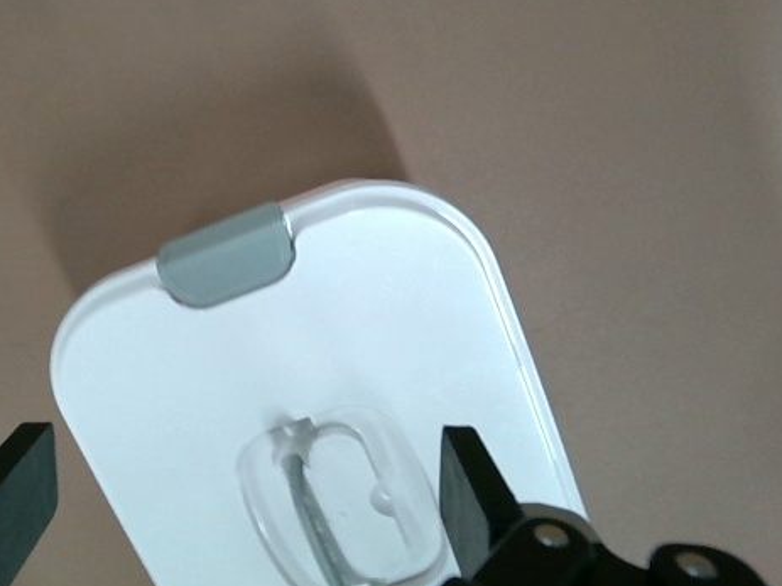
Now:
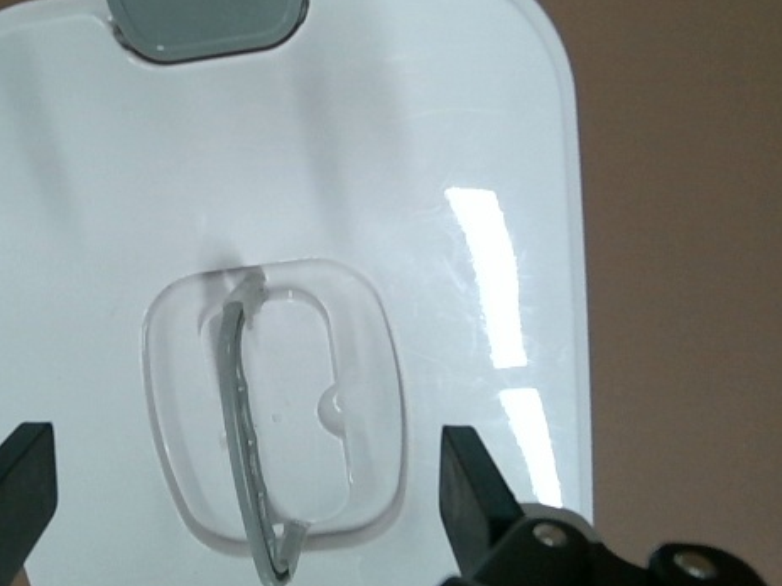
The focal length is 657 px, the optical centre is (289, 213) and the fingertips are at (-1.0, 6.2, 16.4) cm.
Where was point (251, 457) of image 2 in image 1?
[327, 542]
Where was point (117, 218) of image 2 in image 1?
[201, 408]
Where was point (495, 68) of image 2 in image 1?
[434, 261]
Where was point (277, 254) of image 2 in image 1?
[316, 407]
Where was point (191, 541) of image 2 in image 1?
out of view
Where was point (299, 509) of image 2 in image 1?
[376, 570]
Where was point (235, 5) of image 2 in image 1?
[246, 262]
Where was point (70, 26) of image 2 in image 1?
[139, 296]
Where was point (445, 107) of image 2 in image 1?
[405, 292]
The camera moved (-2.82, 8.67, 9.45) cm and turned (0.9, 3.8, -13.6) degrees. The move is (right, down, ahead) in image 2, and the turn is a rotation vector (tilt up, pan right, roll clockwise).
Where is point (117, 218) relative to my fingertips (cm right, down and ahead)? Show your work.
In image 1: (201, 408)
Lens distortion: small
Without the rotation = (201, 408) rotated by (-0.9, -3.8, 13.6) degrees = (110, 390)
Disparity in y = 390 − 218 = 172 px
Pixels from centre = 390 − 213 = 177 px
Depth = (focal length × move down − pixels from centre × move ahead) ÷ disparity = (657 × 8.67 − 177 × 9.45) ÷ 172 = (5696.19 − 1672.65) ÷ 172 = 4023.54 ÷ 172 = 23.4 cm
Right of the camera = (x − centre x) × depth ÷ focal length = (117 − 289) × 23.4 ÷ 657 = -6.1 cm
Down from the camera = (y − centre y) × depth ÷ focal length = (218 − 213) × 23.4 ÷ 657 = 0.2 cm
Offset = (right, down, depth) − fingertips = (-6.1, 0.2, 23.4) − (-1.0, 6.2, 16.4) = (-5.1, -6.0, 7.0) cm
Between the fingers? no
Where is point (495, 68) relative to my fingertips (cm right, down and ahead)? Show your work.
In image 1: (434, 261)
Lens distortion: small
Without the rotation = (434, 261) rotated by (-0.9, -3.8, 13.6) degrees = (373, 298)
Disparity in y = 298 − 68 = 230 px
Pixels from centre = 298 − 213 = 85 px
Depth = (focal length × move down − pixels from centre × move ahead) ÷ disparity = (657 × 8.67 − 85 × 9.45) ÷ 230 = (5696.19 − 803.25) ÷ 230 = 4892.94 ÷ 230 = 21.3 cm
Right of the camera = (x − centre x) × depth ÷ focal length = (495 − 289) × 21.3 ÷ 657 = 6.7 cm
Down from the camera = (y − centre y) × depth ÷ focal length = (68 − 213) × 21.3 ÷ 657 = -4.7 cm
Offset = (right, down, depth) − fingertips = (6.7, -4.7, 21.3) − (-1.0, 6.2, 16.4) = (7.7, -10.9, 4.9) cm
Between the fingers? no
